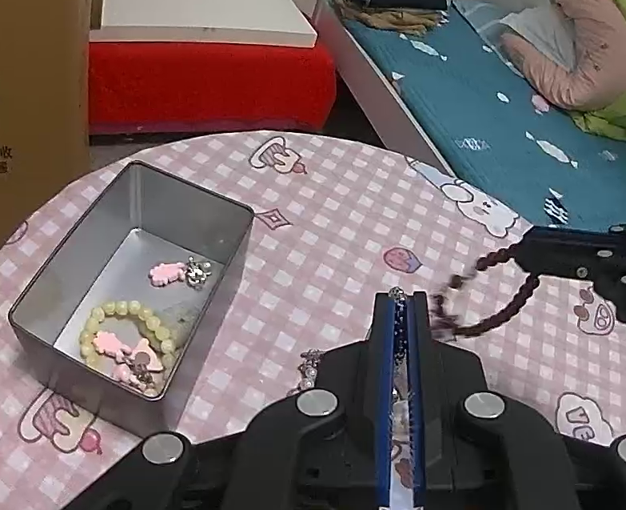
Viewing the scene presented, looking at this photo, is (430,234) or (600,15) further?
(600,15)

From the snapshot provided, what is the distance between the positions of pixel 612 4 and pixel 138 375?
1.654 m

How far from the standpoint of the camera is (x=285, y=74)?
54.75 inches

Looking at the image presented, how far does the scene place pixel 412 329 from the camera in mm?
109

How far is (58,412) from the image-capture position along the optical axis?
10.28 inches

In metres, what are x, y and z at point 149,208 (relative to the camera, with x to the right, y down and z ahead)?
(-0.119, -0.030, 0.344)

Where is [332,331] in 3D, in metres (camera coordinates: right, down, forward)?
(0.013, 0.055, 0.351)

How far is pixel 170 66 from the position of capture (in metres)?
1.245

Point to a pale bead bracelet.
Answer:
(125, 328)

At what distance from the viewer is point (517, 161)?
1.119 meters

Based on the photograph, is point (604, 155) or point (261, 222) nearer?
point (261, 222)

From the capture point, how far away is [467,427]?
0.257 feet

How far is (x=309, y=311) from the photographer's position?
358 millimetres

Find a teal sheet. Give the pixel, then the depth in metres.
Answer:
[521,136], 1.211 metres

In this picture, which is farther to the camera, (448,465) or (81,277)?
(81,277)

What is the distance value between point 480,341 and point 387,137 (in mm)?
995

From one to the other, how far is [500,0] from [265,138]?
1809 mm

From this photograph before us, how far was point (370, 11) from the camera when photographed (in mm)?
1393

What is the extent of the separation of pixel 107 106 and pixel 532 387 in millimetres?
1291

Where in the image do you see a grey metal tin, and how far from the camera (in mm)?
(137, 208), 347 mm
